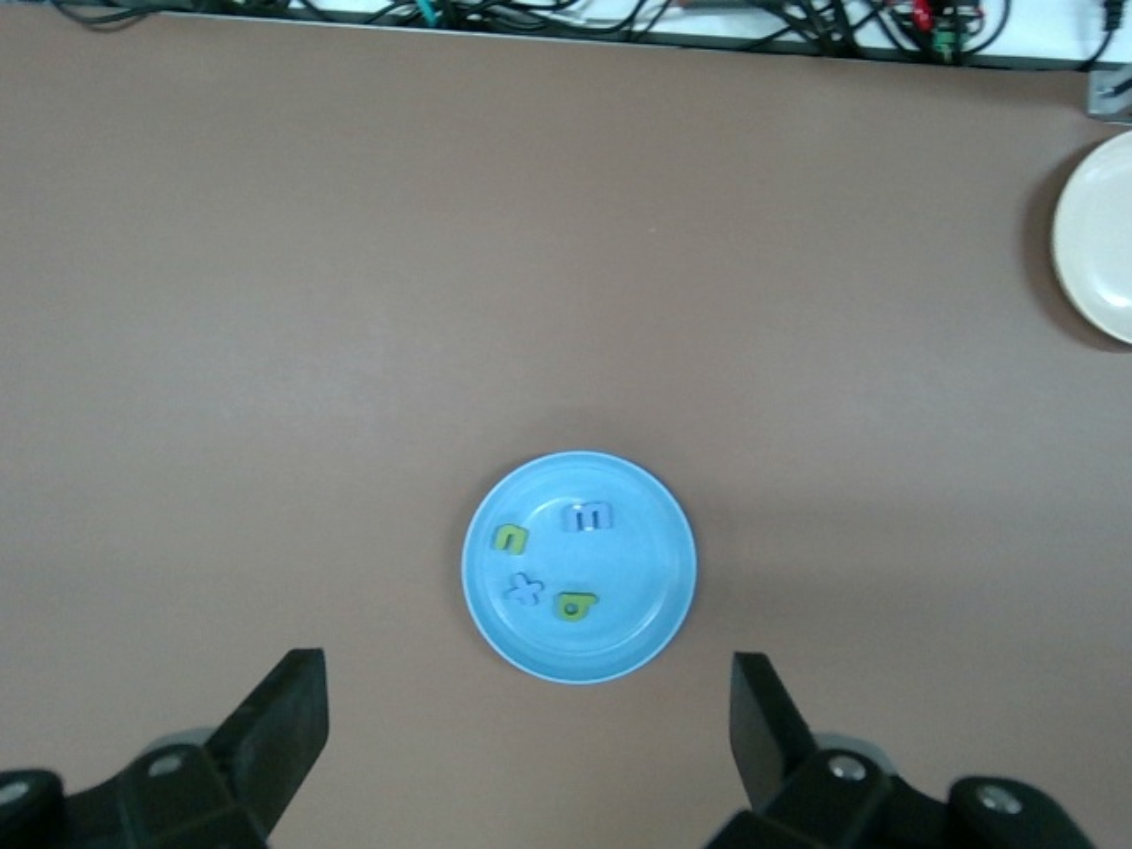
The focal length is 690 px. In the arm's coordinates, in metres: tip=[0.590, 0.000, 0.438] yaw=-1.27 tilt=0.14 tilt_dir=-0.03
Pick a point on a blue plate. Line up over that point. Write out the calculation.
Blue plate: at (579, 547)
Going straight down, the gripper lands at: (540, 523)
Offset right in the picture ~ 0.034 m
Offset up in the picture ~ -0.022 m
Picture right, in the arm's axes = (cos(yaw), sin(yaw)) = (cos(-1.27), sin(-1.27)) = (0.296, -0.955)
Picture up, in the arm's axes = (-sin(yaw), cos(yaw)) = (0.955, 0.296)
Move = offset right * picture right + offset up * picture up = 0.034 * (0.296, -0.955) + (-0.022) * (0.955, 0.296) = (-0.011, -0.039) m
Goal = tip + move = (0.590, 0.000) + (-0.011, -0.039) = (0.579, -0.039) m
Distance to move = sqrt((-0.011)**2 + (-0.039)**2) = 0.041 m
Lined up to begin with (within 0.02 m)? 0.041 >= 0.02, so no
